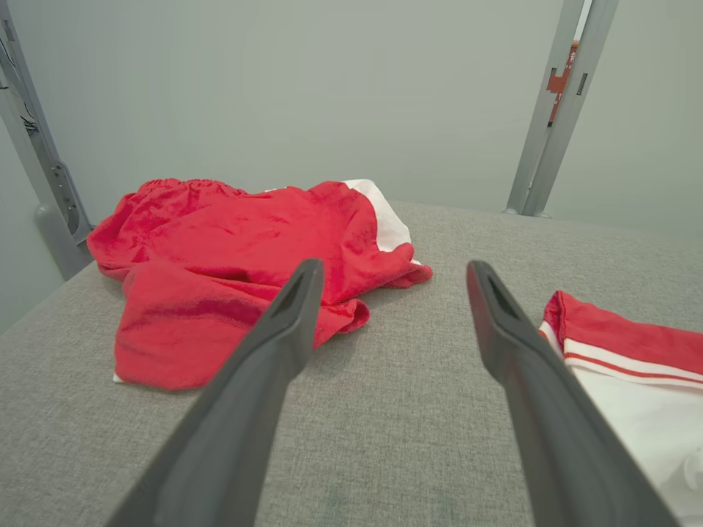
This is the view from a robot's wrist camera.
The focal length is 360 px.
Between pixel (617, 198) and pixel (508, 65), what's closest to the camera?
Pixel (508, 65).
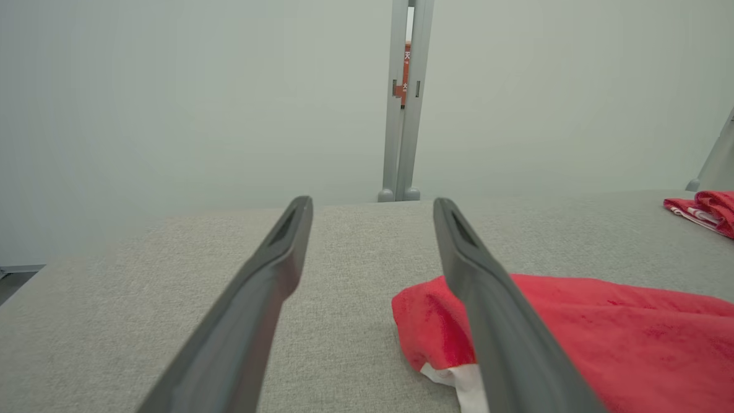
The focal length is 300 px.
Between pixel (533, 228) and pixel (598, 106), what's closest to the camera?
Pixel (533, 228).
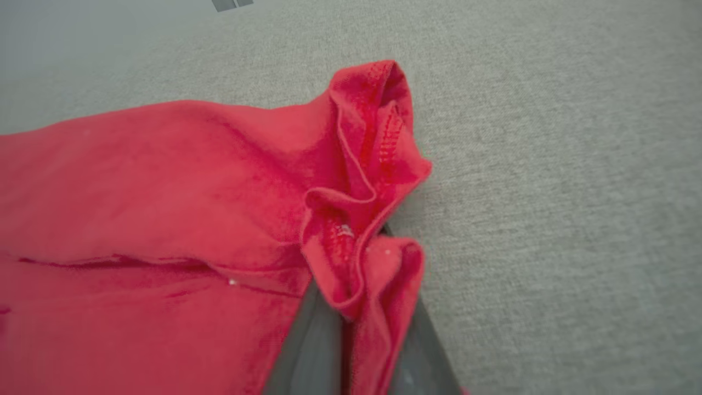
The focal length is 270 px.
Between pixel (86, 123) and pixel (165, 361), what's closest to the camera?
Pixel (165, 361).
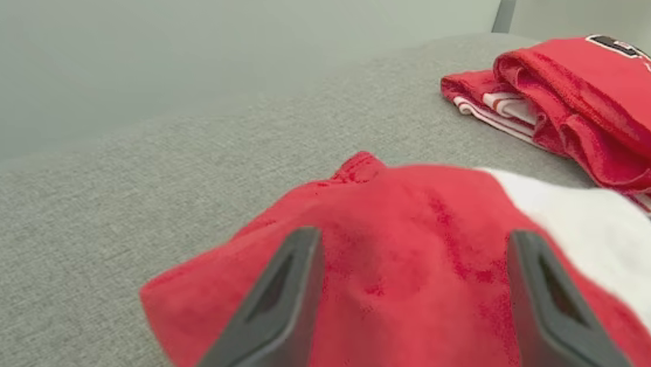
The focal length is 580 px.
Between pixel (403, 267) and pixel (284, 139), what's closest to the camera?
Pixel (403, 267).
